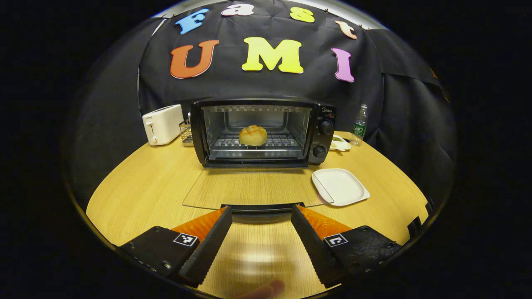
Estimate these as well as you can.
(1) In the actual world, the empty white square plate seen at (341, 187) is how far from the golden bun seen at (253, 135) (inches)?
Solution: Roughly 10.1in
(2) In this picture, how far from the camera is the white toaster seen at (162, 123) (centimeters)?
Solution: Roughly 37.7cm
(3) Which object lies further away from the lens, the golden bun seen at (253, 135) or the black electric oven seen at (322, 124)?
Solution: The golden bun
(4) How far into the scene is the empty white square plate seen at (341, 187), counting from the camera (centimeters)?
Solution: Roughly 26.7cm
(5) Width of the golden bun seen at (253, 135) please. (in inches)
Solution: Roughly 2.7in
